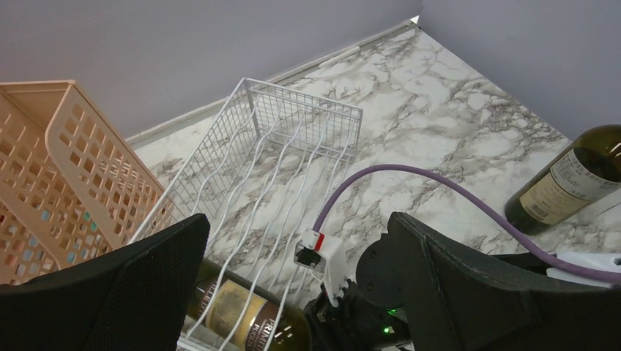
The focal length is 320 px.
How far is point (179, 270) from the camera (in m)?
0.116
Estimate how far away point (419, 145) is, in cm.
62.1
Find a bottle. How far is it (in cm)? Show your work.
Location: (578, 178)
Endpoints: (555, 157), (583, 207)
Size in the image = sqrt((583 - 555)**2 + (207 - 157)**2) = 57 px
Actual size ~ 7.3 cm
Distance from the camera = focal length * actual size / size in the image = 320 * 7.3 / 57 = 41.0 cm
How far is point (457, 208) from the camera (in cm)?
54.9
